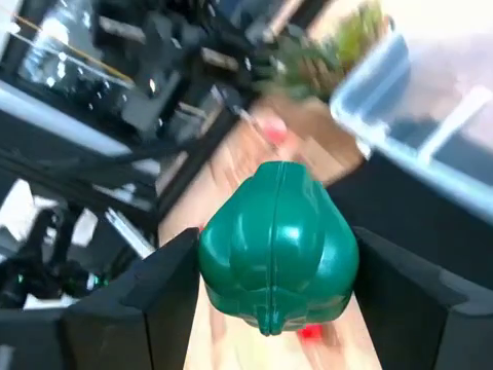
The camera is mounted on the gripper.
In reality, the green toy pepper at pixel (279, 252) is 0.044 m wide.
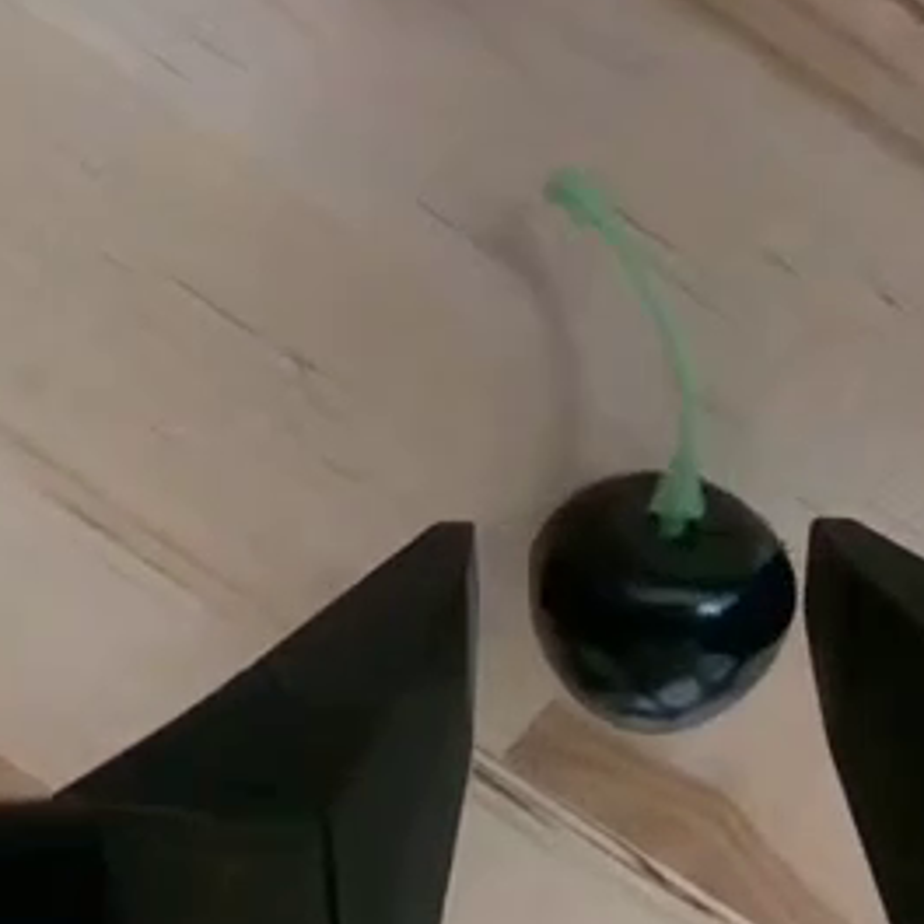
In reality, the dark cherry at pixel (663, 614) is 0.024 m wide.
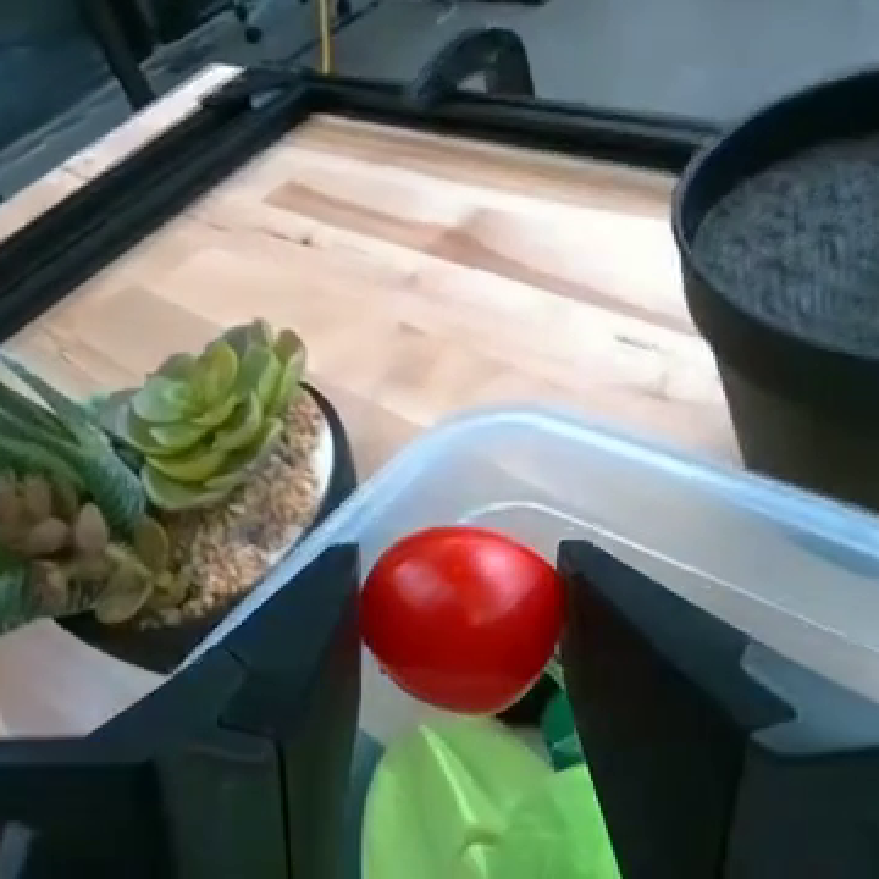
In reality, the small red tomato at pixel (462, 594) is 0.025 m wide.
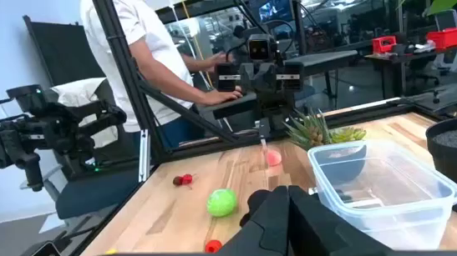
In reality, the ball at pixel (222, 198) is 0.048 m wide.
